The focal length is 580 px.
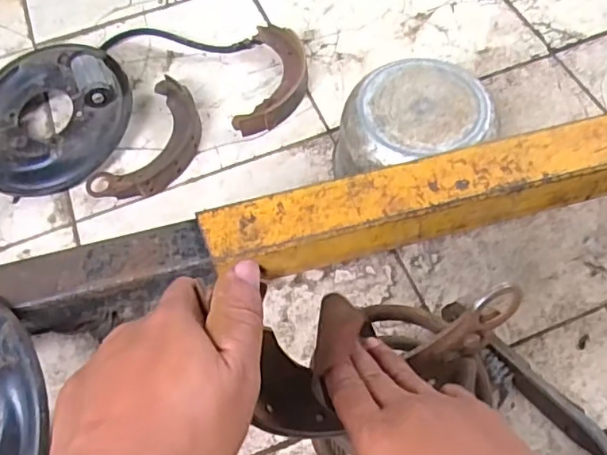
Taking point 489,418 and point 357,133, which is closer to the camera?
point 489,418

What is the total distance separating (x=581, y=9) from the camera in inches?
38.64

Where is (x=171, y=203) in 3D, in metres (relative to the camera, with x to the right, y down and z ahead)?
(-0.193, -0.036, 0.852)

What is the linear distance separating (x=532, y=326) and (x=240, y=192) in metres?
0.436

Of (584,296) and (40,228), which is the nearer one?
(584,296)

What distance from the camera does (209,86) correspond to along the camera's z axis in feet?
3.107

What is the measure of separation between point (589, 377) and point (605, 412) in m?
0.041

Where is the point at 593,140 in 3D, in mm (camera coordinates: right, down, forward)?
(325, -98, 652)

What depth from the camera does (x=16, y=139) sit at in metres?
0.892

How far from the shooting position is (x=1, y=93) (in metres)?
0.908

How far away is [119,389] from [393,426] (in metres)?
0.139

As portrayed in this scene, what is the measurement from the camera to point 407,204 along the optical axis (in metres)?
0.629

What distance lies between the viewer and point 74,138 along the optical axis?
0.856m

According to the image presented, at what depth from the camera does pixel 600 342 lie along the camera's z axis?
2.328 ft

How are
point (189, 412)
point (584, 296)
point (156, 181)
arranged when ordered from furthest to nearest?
point (156, 181) > point (584, 296) > point (189, 412)

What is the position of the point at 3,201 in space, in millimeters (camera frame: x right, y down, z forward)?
(-444, -38, 860)

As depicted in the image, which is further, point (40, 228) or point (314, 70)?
point (314, 70)

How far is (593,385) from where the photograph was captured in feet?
2.242

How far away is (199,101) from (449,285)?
1.595 ft

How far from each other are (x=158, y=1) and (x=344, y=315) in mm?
875

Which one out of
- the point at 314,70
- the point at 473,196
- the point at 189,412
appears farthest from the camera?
the point at 314,70

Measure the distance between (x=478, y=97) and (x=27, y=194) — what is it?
0.655 meters

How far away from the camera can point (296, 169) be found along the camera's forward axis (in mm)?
857
